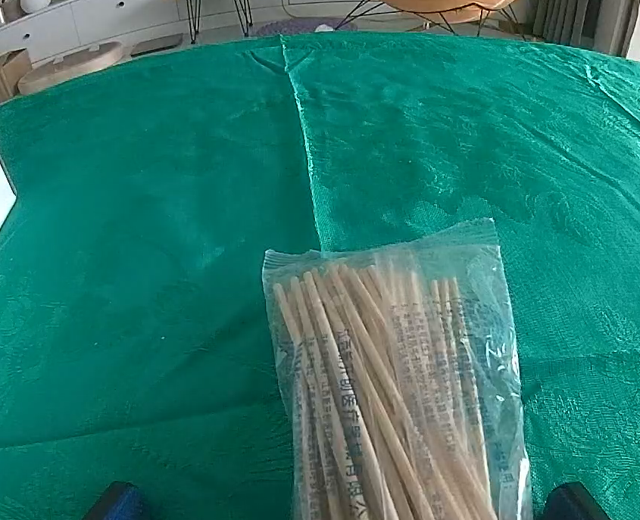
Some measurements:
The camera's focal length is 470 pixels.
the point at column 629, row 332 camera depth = 0.138 meters
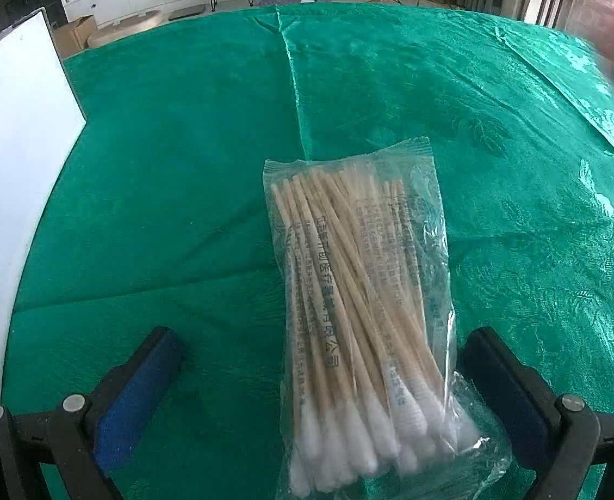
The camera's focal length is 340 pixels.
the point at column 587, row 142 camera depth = 0.177 meters
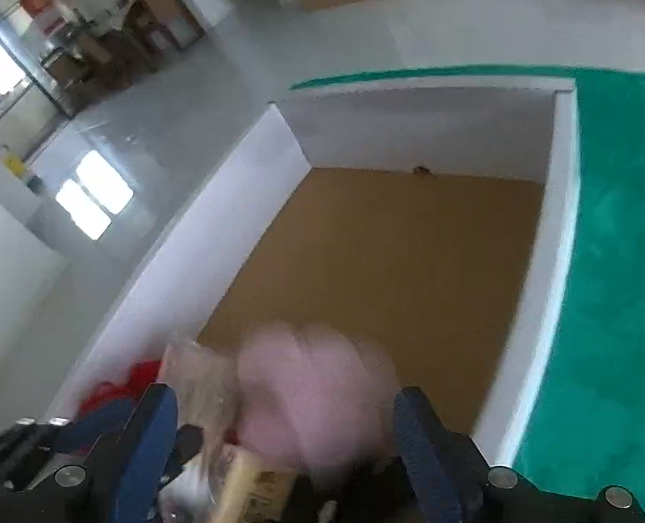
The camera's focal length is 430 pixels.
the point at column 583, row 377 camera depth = 0.231 meters
